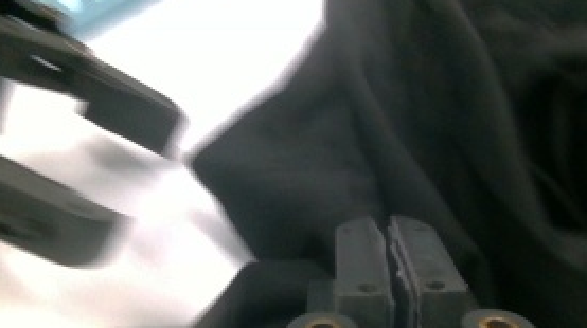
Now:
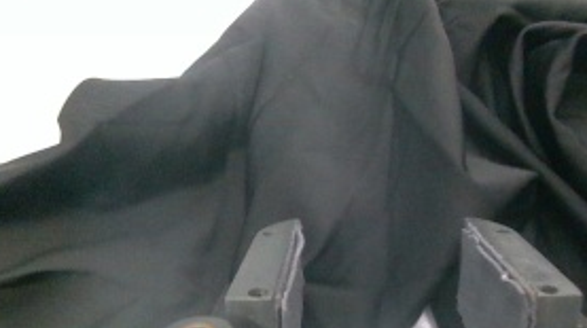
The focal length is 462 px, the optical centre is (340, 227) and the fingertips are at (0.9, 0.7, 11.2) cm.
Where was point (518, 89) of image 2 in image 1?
[564, 158]
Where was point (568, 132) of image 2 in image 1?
out of view
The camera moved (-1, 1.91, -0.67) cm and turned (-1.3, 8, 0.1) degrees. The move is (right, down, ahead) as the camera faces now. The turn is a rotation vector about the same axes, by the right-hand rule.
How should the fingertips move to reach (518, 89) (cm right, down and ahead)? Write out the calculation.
Match in image 1: (564, 158)
Lens distortion: small
With the camera's turn undone = (564, 158) rotated by (1.3, -8, -0.1) degrees = (489, 151)
Disparity in y = 151 - 89 = 62 px
Pixels from centre = 151 - 227 = -76 px
Depth = (focal length · move down - pixels from centre · move ahead) / disparity = (462 · 1.91 - (-76) · (-0.67)) / 62 = (882.42 - 50.92) / 62 = 831.5 / 62 = 13.4 cm
Right of the camera = (x - centre x) · depth / focal length = (518 - 340) · 13.4 / 462 = 5.2 cm
Down from the camera = (y - centre y) · depth / focal length = (89 - 227) · 13.4 / 462 = -4.0 cm
Offset = (right, down, depth) - fingertips = (5.2, -4.0, 13.4) - (0.9, 0.7, 11.2) = (4.3, -4.7, 2.2) cm
Between the fingers? no
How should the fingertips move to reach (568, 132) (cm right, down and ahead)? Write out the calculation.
Match in image 1: out of view, so can't triangulate
Depth by eye ≈ 12.5 cm
Right of the camera = (x - centre x) · depth / focal length = (568 - 340) · 12.5 / 462 = 6.2 cm
Down from the camera = (y - centre y) · depth / focal length = (132 - 227) · 12.5 / 462 = -2.6 cm
Offset = (right, down, depth) - fingertips = (6.2, -2.6, 12.5) - (0.9, 0.7, 11.2) = (5.3, -3.3, 1.3) cm
Between the fingers? no
